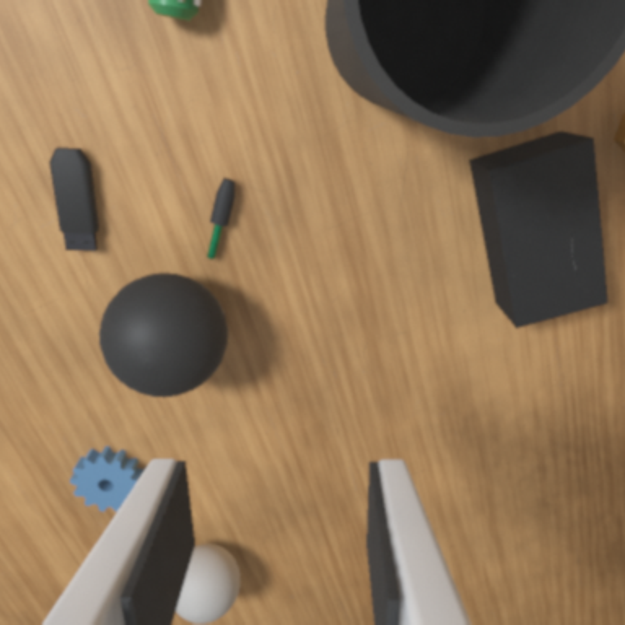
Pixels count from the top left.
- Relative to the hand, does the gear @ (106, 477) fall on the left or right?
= left
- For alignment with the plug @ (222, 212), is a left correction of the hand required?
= Yes
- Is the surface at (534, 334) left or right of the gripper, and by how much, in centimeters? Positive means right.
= 12.1
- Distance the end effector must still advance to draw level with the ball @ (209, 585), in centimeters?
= 12.8
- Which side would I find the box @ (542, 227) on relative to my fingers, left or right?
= right
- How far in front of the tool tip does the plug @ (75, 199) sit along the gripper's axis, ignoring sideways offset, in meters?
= 0.141
